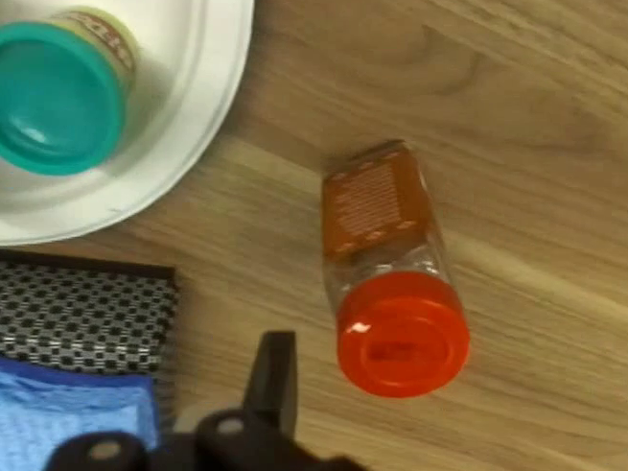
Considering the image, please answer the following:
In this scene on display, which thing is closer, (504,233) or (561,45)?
(561,45)

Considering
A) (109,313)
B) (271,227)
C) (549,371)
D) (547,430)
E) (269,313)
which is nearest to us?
(109,313)

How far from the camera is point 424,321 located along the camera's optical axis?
0.217 metres

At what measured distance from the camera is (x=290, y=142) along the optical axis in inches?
11.92

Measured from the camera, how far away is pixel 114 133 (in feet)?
0.784

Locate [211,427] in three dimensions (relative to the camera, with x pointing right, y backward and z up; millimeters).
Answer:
(-16, -114, -31)

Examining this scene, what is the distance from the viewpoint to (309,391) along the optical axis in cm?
38.4

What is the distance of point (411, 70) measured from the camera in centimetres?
28.5

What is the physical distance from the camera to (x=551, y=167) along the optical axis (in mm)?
308

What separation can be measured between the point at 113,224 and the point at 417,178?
5.61 inches

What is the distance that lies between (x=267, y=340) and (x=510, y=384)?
10.49 inches

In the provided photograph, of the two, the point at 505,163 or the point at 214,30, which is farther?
the point at 505,163

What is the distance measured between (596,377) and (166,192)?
25.2cm

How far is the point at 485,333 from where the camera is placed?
361 millimetres

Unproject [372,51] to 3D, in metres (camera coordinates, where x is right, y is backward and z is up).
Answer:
(0.024, -0.281, 0.073)

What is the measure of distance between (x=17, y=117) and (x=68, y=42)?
0.114 feet

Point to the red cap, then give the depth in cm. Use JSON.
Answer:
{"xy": [403, 334], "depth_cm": 22.1}

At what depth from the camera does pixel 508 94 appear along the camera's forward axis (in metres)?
0.290
